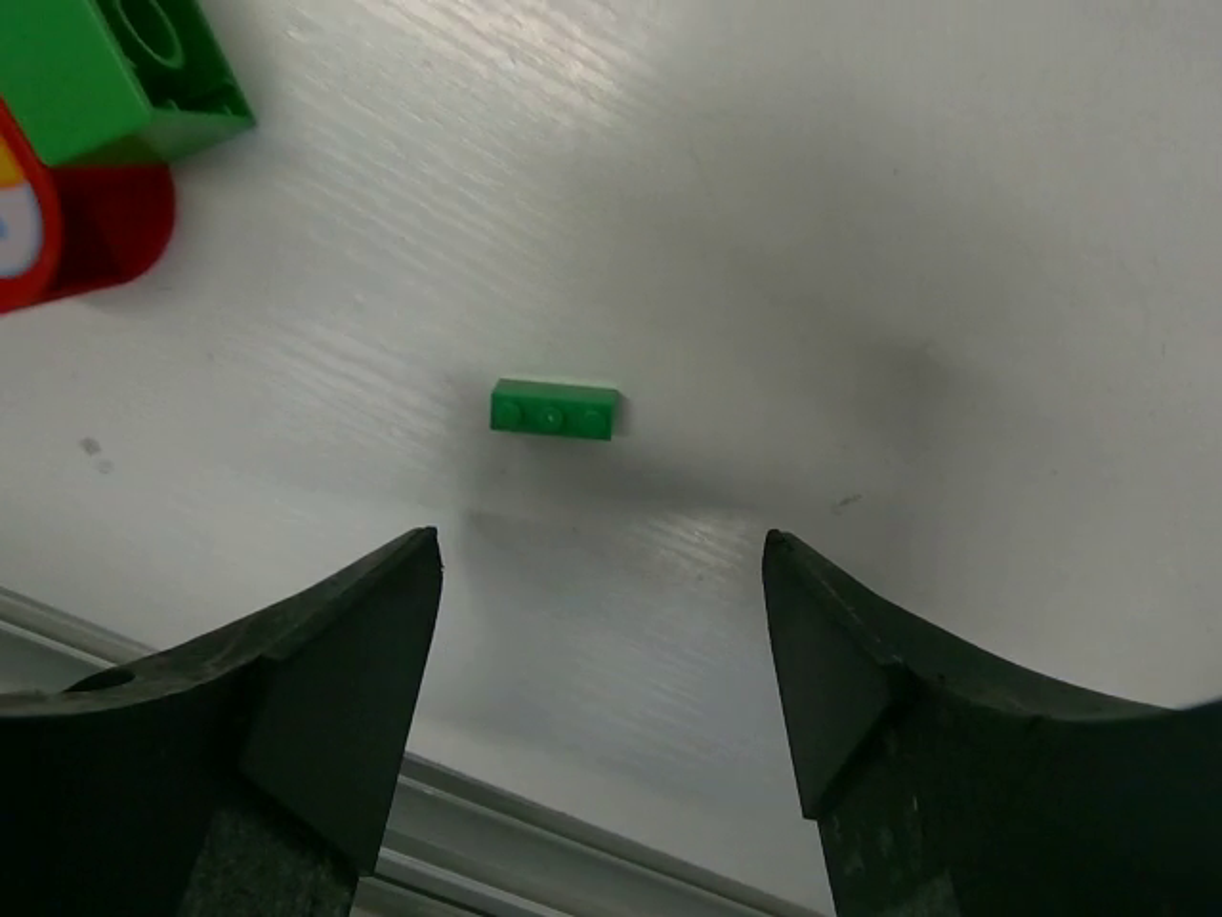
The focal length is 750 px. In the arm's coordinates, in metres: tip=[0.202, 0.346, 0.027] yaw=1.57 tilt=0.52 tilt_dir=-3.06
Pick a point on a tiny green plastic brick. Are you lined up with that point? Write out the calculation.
Tiny green plastic brick: at (575, 411)
Spot straight below the gripper: (604, 521)
Offset right in the picture ≈ -0.004 m
Offset up in the picture ≈ 0.028 m
Picture right, in the arm's axes = (cos(yaw), sin(yaw)) = (cos(1.57), sin(1.57)) = (0.001, 1.000)
Picture up, in the arm's axes = (-sin(yaw), cos(yaw)) = (-1.000, 0.001)
Move = offset right × picture right + offset up × picture up = -0.004 × (0.001, 1.000) + 0.028 × (-1.000, 0.001) = (-0.028, -0.004) m
New position = tip + move = (0.202, 0.346) + (-0.028, -0.004) = (0.174, 0.342) m
Length of the move = √((-0.028)² + (-0.004)²) = 0.028 m
Lined up (within 0.02 m)? 0.028 ≥ 0.02, so no
